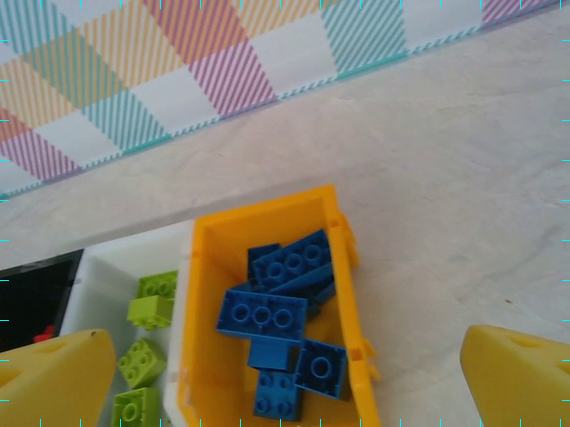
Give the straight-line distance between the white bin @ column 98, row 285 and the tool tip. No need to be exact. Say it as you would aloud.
twenty-nine centimetres
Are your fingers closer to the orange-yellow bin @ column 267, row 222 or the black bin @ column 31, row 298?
the orange-yellow bin
